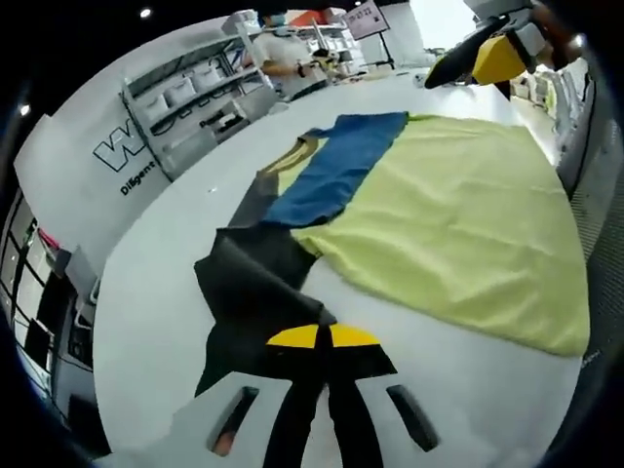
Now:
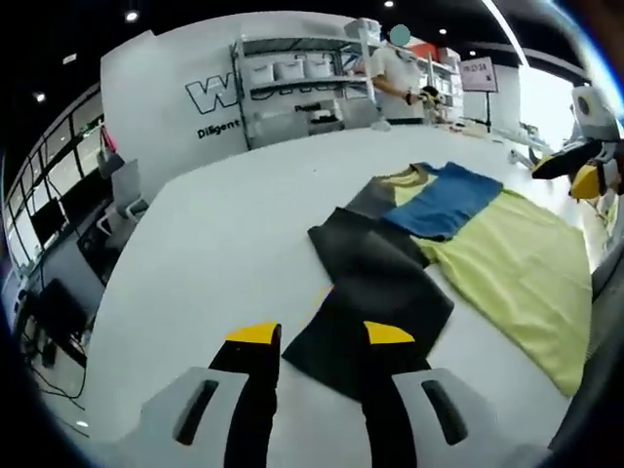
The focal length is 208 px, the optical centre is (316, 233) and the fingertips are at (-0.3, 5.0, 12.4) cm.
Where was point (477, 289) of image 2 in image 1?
[383, 271]
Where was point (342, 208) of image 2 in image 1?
[224, 227]
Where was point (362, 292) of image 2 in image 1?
[233, 336]
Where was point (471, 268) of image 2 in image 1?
[370, 244]
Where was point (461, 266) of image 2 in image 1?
[355, 247]
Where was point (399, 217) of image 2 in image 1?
[278, 212]
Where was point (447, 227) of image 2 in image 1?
[336, 198]
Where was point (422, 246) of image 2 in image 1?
[300, 239]
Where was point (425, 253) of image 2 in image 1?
[306, 247]
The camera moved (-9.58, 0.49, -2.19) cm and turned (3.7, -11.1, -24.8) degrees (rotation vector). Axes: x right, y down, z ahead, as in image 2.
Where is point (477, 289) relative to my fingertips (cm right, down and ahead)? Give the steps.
In image 1: (383, 271)
Lens distortion: too large to triangulate
Depth by eye ≈ 14.6 cm
Right of the camera ≈ 15.0 cm
Down from the camera ≈ 5.2 cm
Offset = (right, down, depth) - fingertips = (15.0, 5.2, 14.6) - (-0.3, 5.0, 12.4) = (15.3, 0.2, 2.2) cm
Between the fingers? no
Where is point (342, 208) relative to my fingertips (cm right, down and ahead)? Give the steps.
In image 1: (224, 227)
Lens distortion: too large to triangulate
Depth by eye ≈ 27.8 cm
Right of the camera = (x - centre x) × depth / focal length = (342 - 316) × 27.8 / 208 = 3.5 cm
Down from the camera = (y - centre y) × depth / focal length = (208 - 233) × 27.8 / 208 = -3.3 cm
Offset = (right, down, depth) - fingertips = (3.5, -3.3, 27.8) - (-0.3, 5.0, 12.4) = (3.8, -8.3, 15.4) cm
Between the fingers? no
